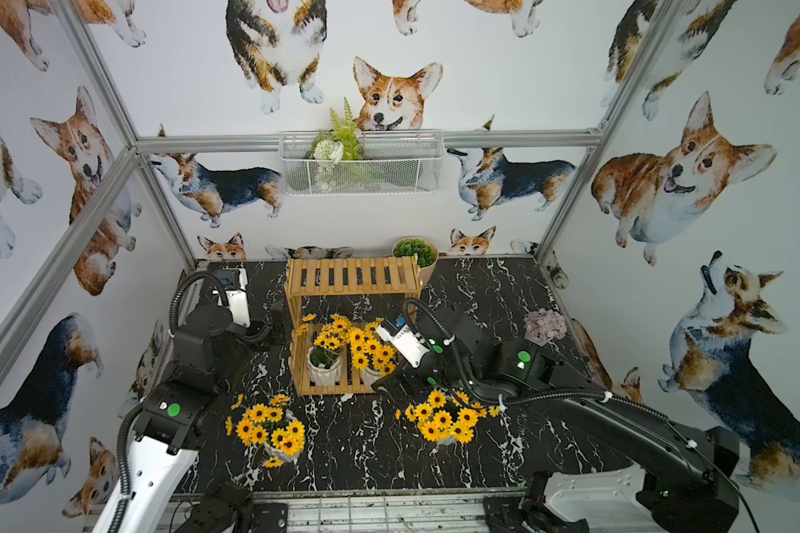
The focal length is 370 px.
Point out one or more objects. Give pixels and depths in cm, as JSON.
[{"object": "white wire basket", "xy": [413, 165], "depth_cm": 87.0}, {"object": "green fern plant", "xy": [340, 142], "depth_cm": 83.3}, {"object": "beige pot green plant", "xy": [426, 252], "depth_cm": 111.0}]
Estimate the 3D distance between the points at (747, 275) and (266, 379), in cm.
99.9
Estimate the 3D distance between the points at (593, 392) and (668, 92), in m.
0.75
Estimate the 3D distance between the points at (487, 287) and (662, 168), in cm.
50.7
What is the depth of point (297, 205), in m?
1.12
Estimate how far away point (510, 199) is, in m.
1.12
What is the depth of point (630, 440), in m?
0.43
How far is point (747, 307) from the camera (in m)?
0.64
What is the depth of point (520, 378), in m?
0.46
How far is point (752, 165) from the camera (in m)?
0.63
